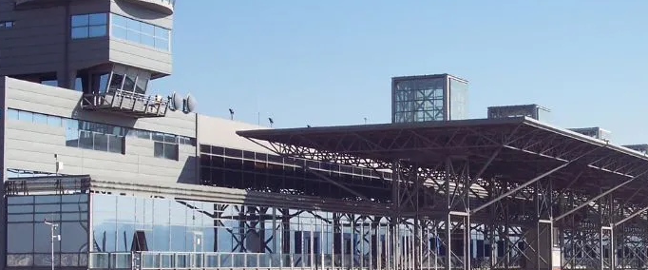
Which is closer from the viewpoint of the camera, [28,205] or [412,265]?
[28,205]

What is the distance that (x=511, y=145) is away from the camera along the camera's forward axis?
67.4m

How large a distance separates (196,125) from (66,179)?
1586cm

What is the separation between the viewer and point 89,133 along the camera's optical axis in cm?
6378

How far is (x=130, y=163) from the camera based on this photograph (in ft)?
217

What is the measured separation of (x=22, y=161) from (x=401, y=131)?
820 inches

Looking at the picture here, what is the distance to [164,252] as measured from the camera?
57.3 metres

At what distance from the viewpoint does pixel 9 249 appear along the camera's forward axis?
57925mm

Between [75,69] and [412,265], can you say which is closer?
[75,69]

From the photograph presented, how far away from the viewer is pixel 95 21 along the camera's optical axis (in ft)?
214

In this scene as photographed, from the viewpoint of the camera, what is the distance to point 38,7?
219 feet

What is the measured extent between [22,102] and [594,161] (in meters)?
39.7

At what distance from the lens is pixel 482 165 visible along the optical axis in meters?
77.0

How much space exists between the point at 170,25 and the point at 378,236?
19.5 m

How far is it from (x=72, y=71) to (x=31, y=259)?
41.6ft

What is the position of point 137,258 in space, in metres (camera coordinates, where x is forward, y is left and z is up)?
(54.74, 8.82, -5.82)

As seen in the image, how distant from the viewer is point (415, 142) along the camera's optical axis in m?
67.3

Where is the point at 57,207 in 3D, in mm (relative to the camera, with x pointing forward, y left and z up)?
(56804, 13030, -3559)

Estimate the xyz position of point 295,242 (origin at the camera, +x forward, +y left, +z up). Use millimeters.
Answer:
(70018, 1756, -6542)

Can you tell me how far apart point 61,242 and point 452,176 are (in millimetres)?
27302

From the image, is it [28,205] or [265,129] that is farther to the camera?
[265,129]
